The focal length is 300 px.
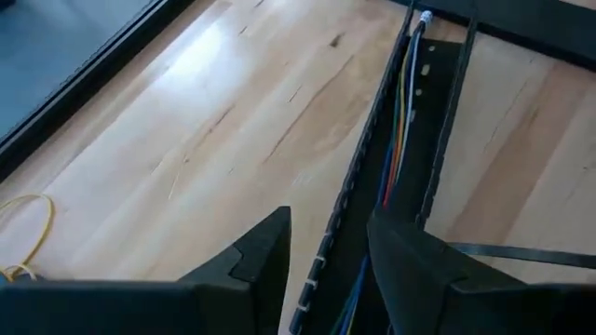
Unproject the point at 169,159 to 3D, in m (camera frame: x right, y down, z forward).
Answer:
(-0.122, -0.010, 0.281)

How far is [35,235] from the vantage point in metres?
0.275

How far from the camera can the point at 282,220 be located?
0.093 metres

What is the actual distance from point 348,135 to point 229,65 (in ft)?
0.511

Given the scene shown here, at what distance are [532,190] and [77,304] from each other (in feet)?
0.826

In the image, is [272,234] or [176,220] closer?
[272,234]

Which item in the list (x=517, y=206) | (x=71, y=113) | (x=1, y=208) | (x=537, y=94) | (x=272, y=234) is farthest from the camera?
(x=71, y=113)

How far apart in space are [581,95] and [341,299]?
0.237 m

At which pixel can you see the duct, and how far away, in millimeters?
(410, 140), 236 millimeters

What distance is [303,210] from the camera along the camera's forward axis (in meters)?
0.233

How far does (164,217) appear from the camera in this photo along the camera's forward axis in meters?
0.256

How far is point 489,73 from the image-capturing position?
252 millimetres

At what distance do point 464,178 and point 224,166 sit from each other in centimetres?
19.2

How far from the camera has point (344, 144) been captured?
0.251 m

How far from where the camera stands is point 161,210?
0.259 metres

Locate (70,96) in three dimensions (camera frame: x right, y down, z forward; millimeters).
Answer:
(-254, -82, 329)

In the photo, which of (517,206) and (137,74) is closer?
(517,206)

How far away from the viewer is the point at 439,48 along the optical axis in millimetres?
267
